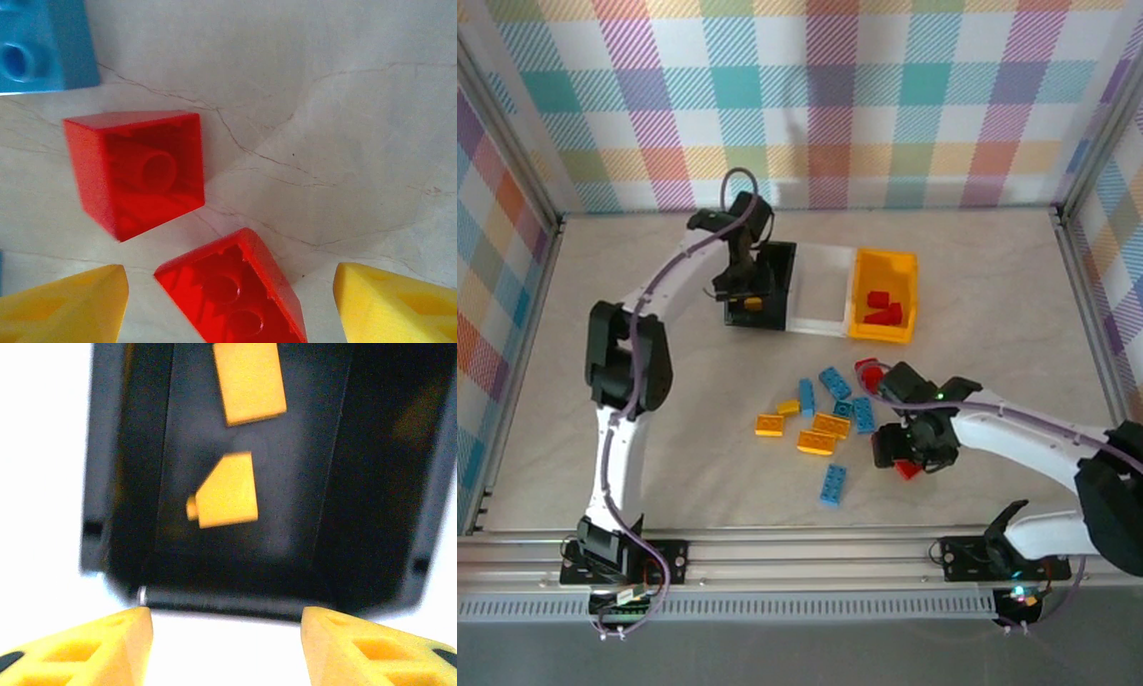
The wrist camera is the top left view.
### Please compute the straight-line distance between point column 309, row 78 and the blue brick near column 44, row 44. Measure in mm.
Roughly 73 millimeters in a straight line.

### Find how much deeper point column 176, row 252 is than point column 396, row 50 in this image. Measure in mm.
The gap is 33 millimeters.

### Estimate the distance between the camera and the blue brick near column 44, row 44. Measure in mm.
I'd estimate 70 millimeters.

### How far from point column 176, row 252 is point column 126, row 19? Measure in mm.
About 84 millimeters.

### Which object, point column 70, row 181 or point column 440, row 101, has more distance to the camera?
Farther: point column 70, row 181

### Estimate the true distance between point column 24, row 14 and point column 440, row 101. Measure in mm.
approx 116 millimeters

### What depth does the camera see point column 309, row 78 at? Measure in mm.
85 millimeters or so.

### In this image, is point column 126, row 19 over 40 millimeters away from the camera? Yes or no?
yes

